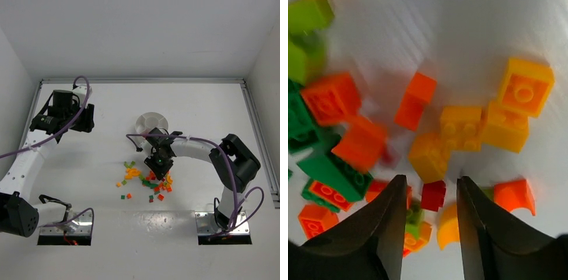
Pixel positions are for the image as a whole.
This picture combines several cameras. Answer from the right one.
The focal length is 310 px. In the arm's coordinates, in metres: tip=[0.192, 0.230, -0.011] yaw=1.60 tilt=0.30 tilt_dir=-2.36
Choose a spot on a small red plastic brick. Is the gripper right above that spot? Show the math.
Small red plastic brick: pixel (433, 196)
Going straight down, the gripper lands at: (433, 175)
Offset right in the picture: about 0.001 m
Offset up in the picture: about -0.011 m
Picture right, in the arm's axes = (cos(yaw), sin(yaw)) = (cos(1.60), sin(1.60)) = (-0.029, 1.000)
Picture up, in the arm's axes = (-sin(yaw), cos(yaw)) = (-1.000, -0.029)
Move = offset right * picture right + offset up * picture up = 0.001 * (-0.029, 1.000) + (-0.011) * (-1.000, -0.029) = (0.011, 0.001) m
New position = tip + move = (0.192, 0.230) + (0.011, 0.001) = (0.203, 0.231) m
Distance to move = sqrt(0.011^2 + 0.001^2) = 0.011 m
Lined up (within 0.02 m)? 0.011 < 0.02, so yes
